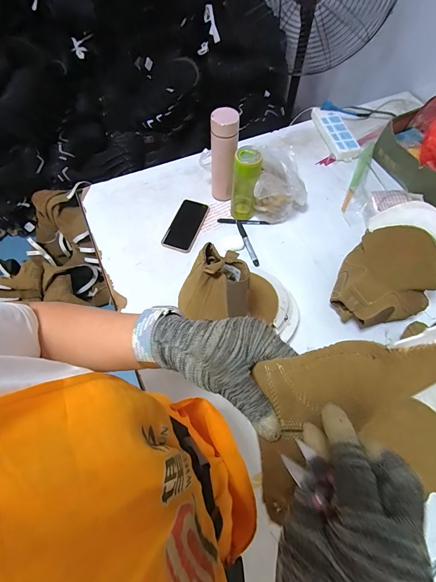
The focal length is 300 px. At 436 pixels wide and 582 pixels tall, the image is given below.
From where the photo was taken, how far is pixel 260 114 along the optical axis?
1748mm

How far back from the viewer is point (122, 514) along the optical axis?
208mm

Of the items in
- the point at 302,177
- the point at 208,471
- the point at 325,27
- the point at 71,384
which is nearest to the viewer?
the point at 71,384

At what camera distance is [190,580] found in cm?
23.3

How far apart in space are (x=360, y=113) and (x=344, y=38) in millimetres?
314

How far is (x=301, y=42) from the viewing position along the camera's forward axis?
1.183 m

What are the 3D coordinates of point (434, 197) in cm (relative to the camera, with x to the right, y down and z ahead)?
(57.3, -24.8, 80.0)

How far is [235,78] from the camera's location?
64.55 inches

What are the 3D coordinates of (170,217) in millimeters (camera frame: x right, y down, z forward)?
(-133, -203, 838)

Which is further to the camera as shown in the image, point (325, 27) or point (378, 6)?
point (325, 27)

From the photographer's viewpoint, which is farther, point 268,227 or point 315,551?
point 268,227

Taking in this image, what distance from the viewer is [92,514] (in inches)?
7.53

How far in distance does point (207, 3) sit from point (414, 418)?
1.885 m

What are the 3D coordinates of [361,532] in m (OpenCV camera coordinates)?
(0.079, 0.132, 0.166)

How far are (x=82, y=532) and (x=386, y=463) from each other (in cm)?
19.2

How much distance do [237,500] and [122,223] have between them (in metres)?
0.699

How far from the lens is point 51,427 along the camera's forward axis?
204 mm

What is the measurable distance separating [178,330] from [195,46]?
1.812 meters

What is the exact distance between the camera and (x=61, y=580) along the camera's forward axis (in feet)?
0.531

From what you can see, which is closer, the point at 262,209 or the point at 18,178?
the point at 262,209

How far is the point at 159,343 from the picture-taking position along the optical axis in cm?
28.0

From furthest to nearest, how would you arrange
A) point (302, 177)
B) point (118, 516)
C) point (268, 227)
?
point (302, 177) > point (268, 227) > point (118, 516)

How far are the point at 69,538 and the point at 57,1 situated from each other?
6.404 ft
